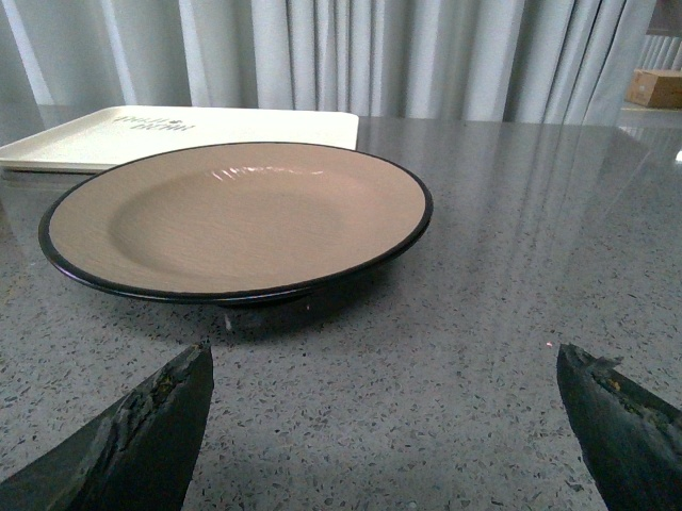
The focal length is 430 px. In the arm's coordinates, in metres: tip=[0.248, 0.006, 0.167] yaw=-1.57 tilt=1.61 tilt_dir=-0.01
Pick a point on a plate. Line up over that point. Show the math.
Plate: at (233, 212)
Going straight down, the gripper lands: below the image
Gap right in the image ≈ -0.085 m
Gap up in the image ≈ 0.206 m
Image right, in the arm's axes = (cos(yaw), sin(yaw)) = (cos(-1.57), sin(-1.57)) = (0.001, -1.000)
Image up, in the arm's axes = (-sin(yaw), cos(yaw)) = (1.000, 0.001)
Move = gap right × image right + gap up × image up = -0.085 × (0.001, -1.000) + 0.206 × (1.000, 0.001) = (0.206, 0.085) m
Goal = tip + move = (0.248, 0.006) + (0.206, 0.085) = (0.454, 0.091) m
Length of the move = √(0.206² + 0.085²) = 0.223 m
Already lined up (within 0.02 m)? 0.223 ≥ 0.02, so no
